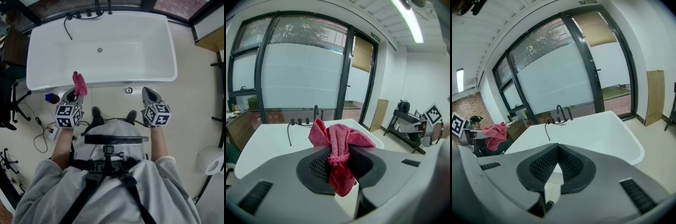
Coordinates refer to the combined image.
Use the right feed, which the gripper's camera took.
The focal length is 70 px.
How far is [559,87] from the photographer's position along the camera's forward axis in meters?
1.242

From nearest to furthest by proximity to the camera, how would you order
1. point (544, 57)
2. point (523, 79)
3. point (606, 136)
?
1. point (606, 136)
2. point (544, 57)
3. point (523, 79)

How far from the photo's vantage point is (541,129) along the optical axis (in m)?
1.072

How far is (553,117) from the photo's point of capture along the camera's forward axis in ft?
5.364

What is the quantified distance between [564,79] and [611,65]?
893 millimetres

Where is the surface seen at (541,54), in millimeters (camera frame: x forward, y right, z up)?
(1014, -423, 1138)

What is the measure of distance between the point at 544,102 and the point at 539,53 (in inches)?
41.50

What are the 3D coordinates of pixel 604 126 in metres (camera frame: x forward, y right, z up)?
(0.809, 0.556, -0.198)

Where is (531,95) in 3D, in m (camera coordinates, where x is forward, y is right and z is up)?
(1.437, -0.759, 0.391)

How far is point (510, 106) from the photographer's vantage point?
5.816ft

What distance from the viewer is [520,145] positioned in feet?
2.776

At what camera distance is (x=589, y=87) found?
3.735 ft

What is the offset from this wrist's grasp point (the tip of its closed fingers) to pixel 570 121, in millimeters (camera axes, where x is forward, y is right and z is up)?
(809, 101, -85)

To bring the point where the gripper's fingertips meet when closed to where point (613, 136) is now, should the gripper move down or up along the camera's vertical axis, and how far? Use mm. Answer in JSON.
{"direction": "down", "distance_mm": 239}

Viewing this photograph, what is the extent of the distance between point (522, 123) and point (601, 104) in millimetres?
1731

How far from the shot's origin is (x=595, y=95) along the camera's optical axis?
1155 millimetres

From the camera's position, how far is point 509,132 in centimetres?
99.7

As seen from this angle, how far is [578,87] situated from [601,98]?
1.665ft

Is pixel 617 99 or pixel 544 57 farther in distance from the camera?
pixel 617 99

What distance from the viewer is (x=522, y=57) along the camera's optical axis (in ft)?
3.519

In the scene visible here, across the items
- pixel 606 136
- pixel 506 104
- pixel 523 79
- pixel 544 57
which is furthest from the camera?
pixel 506 104

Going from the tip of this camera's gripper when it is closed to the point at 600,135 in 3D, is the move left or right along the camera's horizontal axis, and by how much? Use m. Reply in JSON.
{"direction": "right", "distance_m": 0.538}

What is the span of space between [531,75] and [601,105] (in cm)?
159.0

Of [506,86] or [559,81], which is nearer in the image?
[559,81]

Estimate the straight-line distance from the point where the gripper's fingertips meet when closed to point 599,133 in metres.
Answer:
0.935

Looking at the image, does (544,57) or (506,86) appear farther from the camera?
(506,86)

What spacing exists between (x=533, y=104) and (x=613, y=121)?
5.327ft
